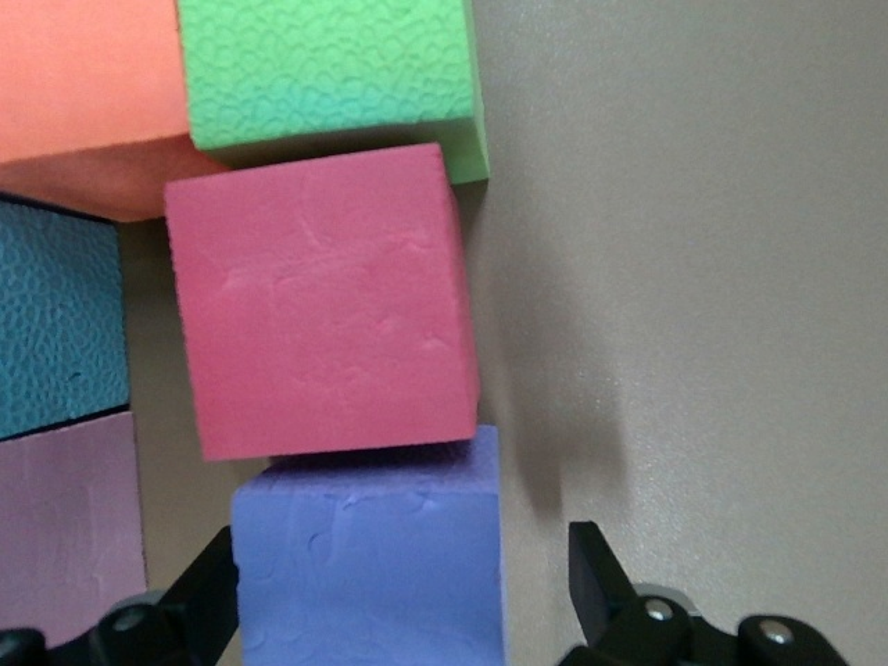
Suppose the picture were reflected as in a mirror. Where would the gripper sit relative to the purple block @ (72, 561), left or right?

left

If motion from the green block @ (294, 79)'s position to the purple block @ (72, 561)'s position continued one more equal step, would it end up to the left or right of the purple block @ (72, 561)?

left

A vertical line starts at the photo's centre and slides sideways. To cross the green block @ (294, 79) before reaching a side edge, which way should it slide, left or right?

left

